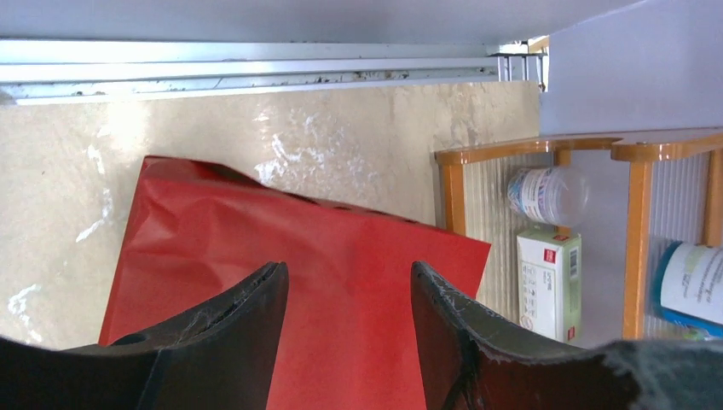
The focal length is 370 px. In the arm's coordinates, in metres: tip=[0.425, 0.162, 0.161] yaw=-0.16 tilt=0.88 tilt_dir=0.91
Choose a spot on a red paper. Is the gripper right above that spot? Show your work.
Red paper: at (214, 225)
Going straight down, the gripper lands at: (294, 242)
Error right in the picture ≈ -0.040 m
Error up in the picture ≈ 0.012 m
Picture right, in the arm's axes = (cos(yaw), sin(yaw)) = (cos(-0.16), sin(-0.16)) = (0.987, -0.159)
Picture up, in the arm's axes = (-sin(yaw), cos(yaw)) = (0.159, 0.987)
Move = error right * picture right + error up * picture up = -0.040 * (0.987, -0.159) + 0.012 * (0.159, 0.987) = (-0.038, 0.018) m
New position = tip + move = (0.425, 0.162) + (-0.038, 0.018) = (0.387, 0.180) m
Distance to move = sqrt((-0.038)^2 + 0.018^2) = 0.042 m
Lined up (within 0.02 m)? 0.042 >= 0.02, so no
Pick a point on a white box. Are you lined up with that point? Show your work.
White box: at (548, 249)
Going straight down, the gripper lands at: (294, 242)
Error right in the picture ≈ 0.270 m
Error up in the picture ≈ -0.035 m
Picture right, in the arm's axes = (cos(yaw), sin(yaw)) = (cos(-0.16), sin(-0.16)) = (0.987, -0.159)
Picture up, in the arm's axes = (-sin(yaw), cos(yaw)) = (0.159, 0.987)
Move = error right * picture right + error up * picture up = 0.270 * (0.987, -0.159) + (-0.035) * (0.159, 0.987) = (0.261, -0.077) m
New position = tip + move = (0.425, 0.162) + (0.261, -0.077) = (0.686, 0.085) m
Distance to move = sqrt(0.261^2 + (-0.077)^2) = 0.272 m
Lined up (within 0.02 m)? 0.272 >= 0.02, so no
